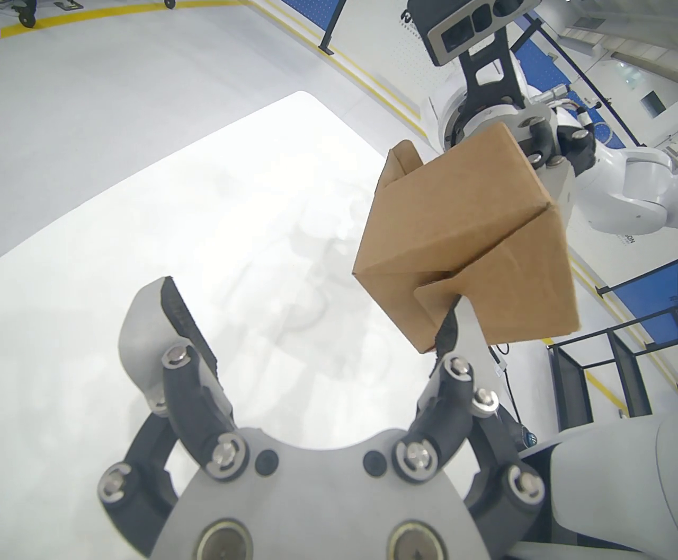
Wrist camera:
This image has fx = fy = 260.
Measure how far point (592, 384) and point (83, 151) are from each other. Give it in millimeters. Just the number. 3508
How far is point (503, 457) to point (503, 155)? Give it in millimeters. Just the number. 110
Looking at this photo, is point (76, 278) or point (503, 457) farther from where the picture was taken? point (76, 278)
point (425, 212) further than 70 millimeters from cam yes
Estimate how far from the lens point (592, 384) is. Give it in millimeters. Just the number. 1891
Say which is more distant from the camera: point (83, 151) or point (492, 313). point (83, 151)
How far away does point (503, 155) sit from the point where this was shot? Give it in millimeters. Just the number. 101
